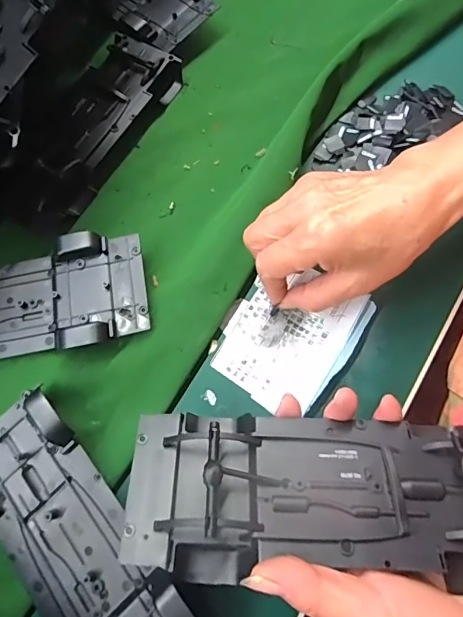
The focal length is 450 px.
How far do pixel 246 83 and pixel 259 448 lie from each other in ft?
1.00

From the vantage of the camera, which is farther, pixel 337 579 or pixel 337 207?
pixel 337 207

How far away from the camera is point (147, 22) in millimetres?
370

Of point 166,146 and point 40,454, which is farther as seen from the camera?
point 166,146

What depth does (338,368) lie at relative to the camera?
1.025 ft

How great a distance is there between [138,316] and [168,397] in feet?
0.18

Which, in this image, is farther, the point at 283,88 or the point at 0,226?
the point at 283,88

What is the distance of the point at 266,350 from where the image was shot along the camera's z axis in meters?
0.33

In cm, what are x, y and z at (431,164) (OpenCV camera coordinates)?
(11.7, -8.8, 26.0)

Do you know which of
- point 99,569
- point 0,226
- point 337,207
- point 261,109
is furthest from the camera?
point 261,109

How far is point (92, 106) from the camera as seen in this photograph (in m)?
0.35

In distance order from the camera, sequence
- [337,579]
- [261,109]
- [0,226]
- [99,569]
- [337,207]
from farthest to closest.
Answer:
[261,109], [0,226], [99,569], [337,207], [337,579]

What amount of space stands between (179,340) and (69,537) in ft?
0.42

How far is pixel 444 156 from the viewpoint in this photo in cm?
26.0

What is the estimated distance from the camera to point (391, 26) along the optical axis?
1.189ft

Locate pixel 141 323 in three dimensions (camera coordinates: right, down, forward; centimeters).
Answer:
(-6.2, 0.6, 30.6)

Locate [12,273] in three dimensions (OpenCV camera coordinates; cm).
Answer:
(-16.1, -3.0, 32.3)

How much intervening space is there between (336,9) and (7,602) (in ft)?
1.73

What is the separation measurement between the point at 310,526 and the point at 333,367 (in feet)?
0.34

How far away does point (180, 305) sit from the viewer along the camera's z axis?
31.4 cm

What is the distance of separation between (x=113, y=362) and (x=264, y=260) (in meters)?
0.12

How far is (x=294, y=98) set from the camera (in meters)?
0.38

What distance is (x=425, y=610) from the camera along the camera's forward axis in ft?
0.74
